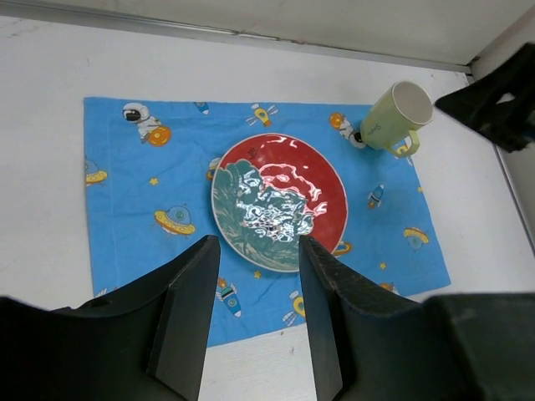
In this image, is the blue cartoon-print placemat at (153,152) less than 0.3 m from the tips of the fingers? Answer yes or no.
no
